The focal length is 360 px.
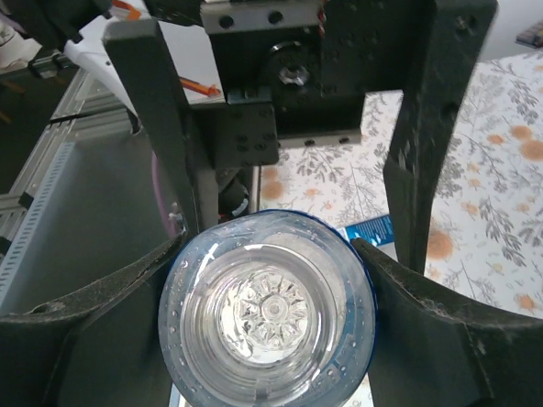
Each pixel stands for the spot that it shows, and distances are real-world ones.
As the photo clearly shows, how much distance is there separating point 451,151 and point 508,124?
0.104m

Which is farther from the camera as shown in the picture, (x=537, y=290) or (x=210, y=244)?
(x=537, y=290)

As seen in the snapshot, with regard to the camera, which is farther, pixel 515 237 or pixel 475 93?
pixel 475 93

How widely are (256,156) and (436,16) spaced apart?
0.111 metres

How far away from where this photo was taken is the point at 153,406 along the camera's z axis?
0.329ft

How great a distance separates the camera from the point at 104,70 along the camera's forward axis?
0.413 meters

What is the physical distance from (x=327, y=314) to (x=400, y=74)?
116 millimetres

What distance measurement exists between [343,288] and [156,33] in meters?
0.110

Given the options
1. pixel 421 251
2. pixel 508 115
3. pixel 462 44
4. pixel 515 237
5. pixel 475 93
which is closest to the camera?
pixel 462 44

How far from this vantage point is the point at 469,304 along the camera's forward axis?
79 millimetres

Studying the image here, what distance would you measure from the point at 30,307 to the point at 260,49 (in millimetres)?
655

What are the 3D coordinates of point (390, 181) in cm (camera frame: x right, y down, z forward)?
(6.3, -1.2, 18.9)

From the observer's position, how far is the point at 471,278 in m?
0.451

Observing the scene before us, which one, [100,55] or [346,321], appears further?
[100,55]

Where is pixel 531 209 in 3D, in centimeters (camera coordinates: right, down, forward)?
(35.2, 0.8, 48.0)

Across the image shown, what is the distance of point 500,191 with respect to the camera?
1.666 ft

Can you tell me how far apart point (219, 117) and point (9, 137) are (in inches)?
119.21

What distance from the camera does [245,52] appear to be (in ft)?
0.536

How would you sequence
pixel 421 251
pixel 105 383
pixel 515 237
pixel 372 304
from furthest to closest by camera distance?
pixel 515 237 → pixel 421 251 → pixel 372 304 → pixel 105 383

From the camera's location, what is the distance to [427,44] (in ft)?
0.429

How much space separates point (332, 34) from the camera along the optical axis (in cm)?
14.1

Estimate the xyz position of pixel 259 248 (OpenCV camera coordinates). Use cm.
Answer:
(-0.3, 1.2, 9.8)

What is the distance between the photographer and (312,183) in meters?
0.605
